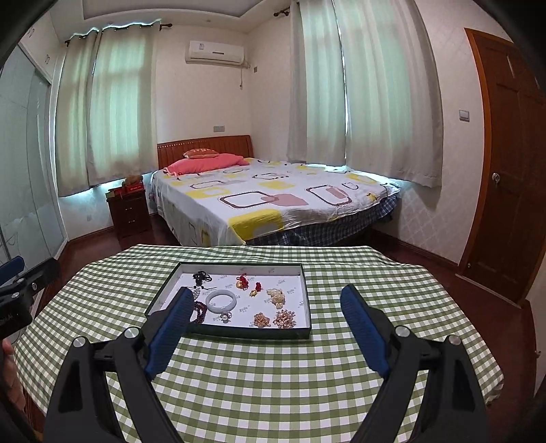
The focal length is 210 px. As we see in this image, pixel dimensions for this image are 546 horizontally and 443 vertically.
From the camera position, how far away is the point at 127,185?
1883 mm

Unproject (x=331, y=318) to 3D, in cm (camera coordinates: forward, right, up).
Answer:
(39.1, 13.4, -17.2)

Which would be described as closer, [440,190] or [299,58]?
[440,190]

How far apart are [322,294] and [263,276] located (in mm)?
159

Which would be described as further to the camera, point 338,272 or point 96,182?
point 96,182

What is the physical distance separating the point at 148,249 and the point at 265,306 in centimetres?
55.4

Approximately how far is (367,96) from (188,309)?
6.282 ft

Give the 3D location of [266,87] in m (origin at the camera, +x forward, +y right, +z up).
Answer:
(2.328, 0.007, 1.999)

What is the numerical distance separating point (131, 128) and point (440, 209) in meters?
3.18

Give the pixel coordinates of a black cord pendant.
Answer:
(201,277)

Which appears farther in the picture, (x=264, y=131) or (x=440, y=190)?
(x=264, y=131)

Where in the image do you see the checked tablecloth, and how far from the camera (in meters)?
[273, 375], 0.282 meters

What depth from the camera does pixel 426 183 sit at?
3.821 feet

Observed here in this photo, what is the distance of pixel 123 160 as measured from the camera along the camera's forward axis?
76.01 inches

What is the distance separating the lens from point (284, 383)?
26.6cm

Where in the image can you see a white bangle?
(222, 301)

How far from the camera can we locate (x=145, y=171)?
211.6cm

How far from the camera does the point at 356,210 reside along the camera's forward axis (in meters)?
1.13

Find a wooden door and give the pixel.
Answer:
(504, 204)

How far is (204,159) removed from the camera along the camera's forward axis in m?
2.18

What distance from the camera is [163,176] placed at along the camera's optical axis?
2026mm
